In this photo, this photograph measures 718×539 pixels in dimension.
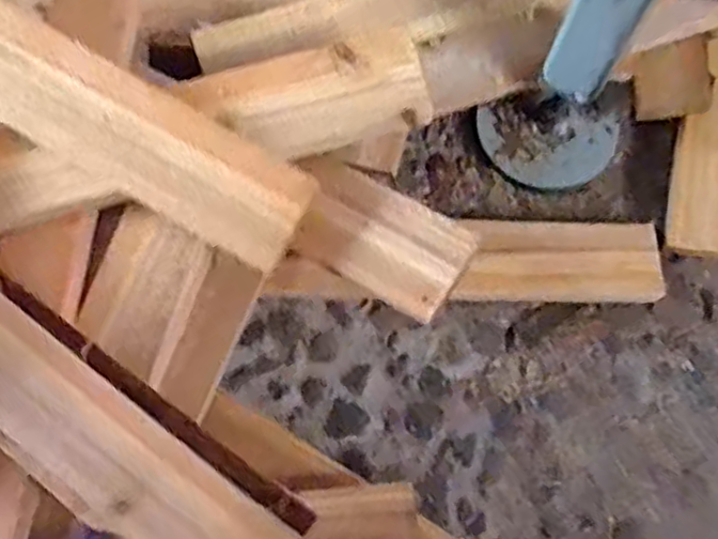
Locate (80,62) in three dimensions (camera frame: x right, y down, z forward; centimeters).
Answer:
(-16.1, -11.9, 42.0)

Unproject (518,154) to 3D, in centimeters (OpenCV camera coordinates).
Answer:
(12.6, -9.0, 59.0)

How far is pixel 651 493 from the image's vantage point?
520 millimetres

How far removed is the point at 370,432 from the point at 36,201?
27.5 centimetres

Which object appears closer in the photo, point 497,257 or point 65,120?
point 65,120

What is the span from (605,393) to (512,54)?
25.5 centimetres

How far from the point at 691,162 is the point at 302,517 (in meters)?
0.411

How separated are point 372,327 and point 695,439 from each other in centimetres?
24.7

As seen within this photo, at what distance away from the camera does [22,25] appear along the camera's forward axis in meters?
0.420

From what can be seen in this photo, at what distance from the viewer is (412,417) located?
20.82 inches

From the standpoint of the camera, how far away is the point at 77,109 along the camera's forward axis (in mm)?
430

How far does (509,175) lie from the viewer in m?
0.592

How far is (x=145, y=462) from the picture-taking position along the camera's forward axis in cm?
38.3

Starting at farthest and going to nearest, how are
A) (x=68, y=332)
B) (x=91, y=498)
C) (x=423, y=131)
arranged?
(x=423, y=131), (x=68, y=332), (x=91, y=498)

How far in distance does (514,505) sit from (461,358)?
0.364 feet

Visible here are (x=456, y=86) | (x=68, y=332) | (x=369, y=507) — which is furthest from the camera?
(x=456, y=86)

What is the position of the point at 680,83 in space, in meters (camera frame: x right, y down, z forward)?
(0.240, -0.138, 0.567)

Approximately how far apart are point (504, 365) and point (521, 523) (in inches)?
4.49

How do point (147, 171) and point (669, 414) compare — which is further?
point (669, 414)

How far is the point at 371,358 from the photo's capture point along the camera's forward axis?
0.540m

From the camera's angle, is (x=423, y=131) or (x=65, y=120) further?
(x=423, y=131)

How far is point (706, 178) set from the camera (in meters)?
0.577

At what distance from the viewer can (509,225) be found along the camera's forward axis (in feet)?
1.846
